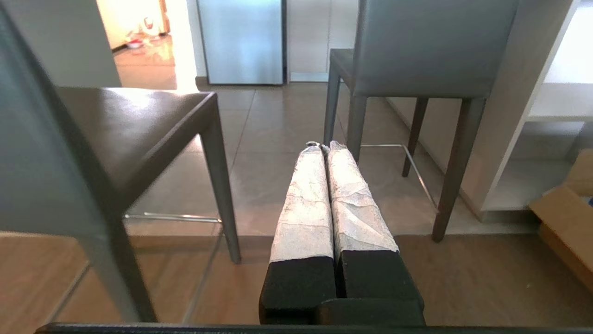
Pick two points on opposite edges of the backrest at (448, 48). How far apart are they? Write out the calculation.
Real span ≈ 36.7 cm
Endpoints: (355, 48), (504, 48)
Apparent span = 504 - 355 = 149 px
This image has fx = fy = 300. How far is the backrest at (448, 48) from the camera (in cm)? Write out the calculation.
Depth = focal length · real span / apparent span = 300 · 36.7 / 149 = 73.9 cm
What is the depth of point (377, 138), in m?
1.766
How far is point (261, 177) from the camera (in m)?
1.415
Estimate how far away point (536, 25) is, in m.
0.823
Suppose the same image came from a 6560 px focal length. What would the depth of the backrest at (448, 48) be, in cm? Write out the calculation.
Depth = focal length · real span / apparent span = 6560 · 36.7 / 149 = 1615.8 cm
